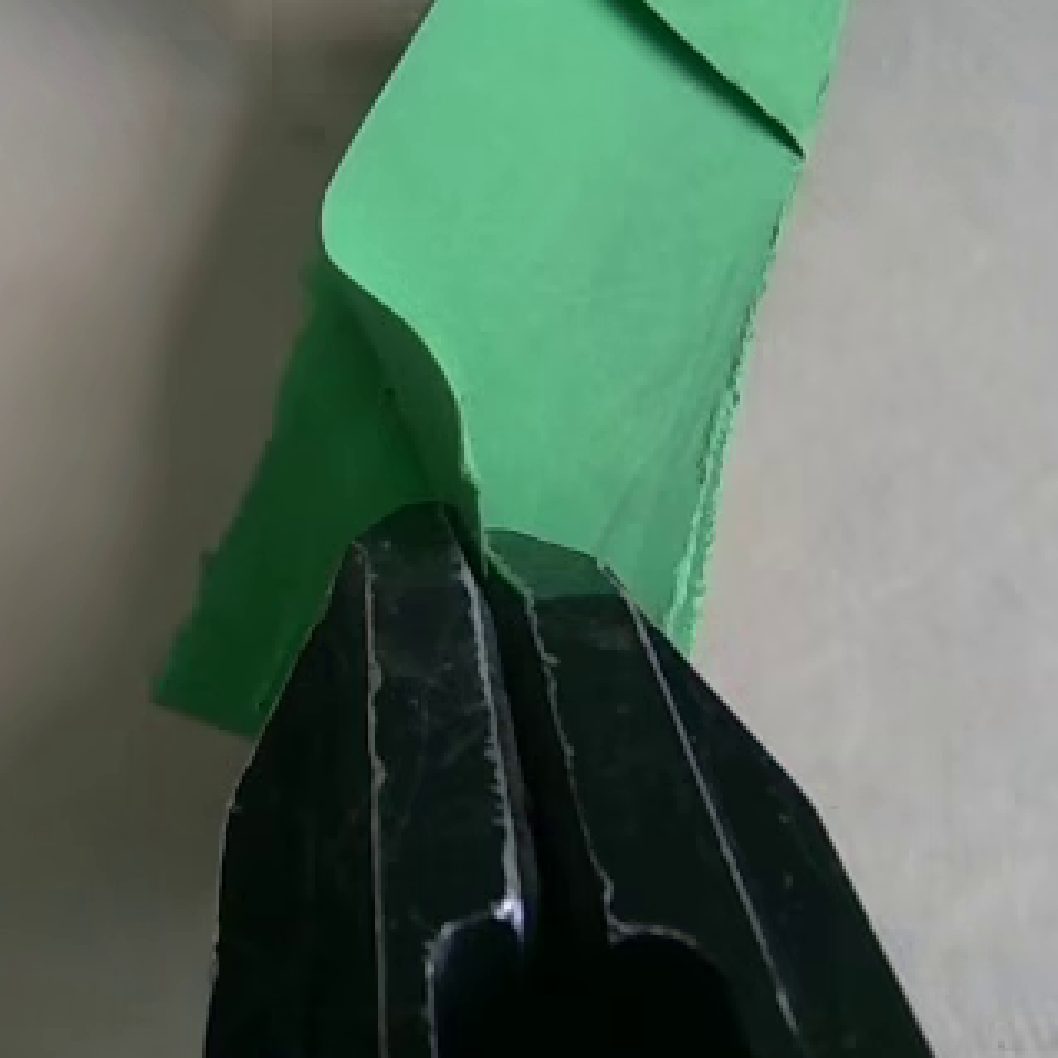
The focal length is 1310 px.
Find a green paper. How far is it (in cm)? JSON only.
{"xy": [558, 197], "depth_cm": 12.6}
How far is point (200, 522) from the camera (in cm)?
10.6
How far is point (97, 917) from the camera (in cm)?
8.7
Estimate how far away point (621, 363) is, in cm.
12.2
